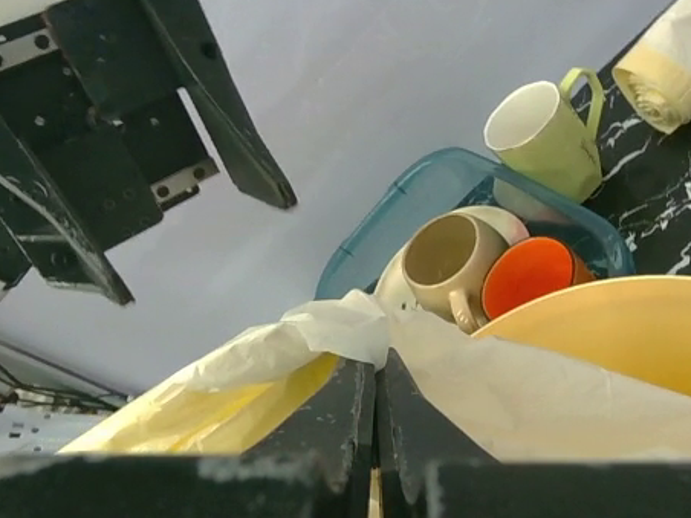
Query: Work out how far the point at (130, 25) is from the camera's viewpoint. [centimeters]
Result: about 26.5cm
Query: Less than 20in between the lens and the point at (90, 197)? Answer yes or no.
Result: yes
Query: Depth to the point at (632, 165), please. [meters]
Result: about 0.578m
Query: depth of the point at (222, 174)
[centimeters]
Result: about 74.5cm
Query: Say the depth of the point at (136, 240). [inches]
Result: about 30.4in
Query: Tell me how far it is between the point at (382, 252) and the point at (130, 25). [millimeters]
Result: about 496mm
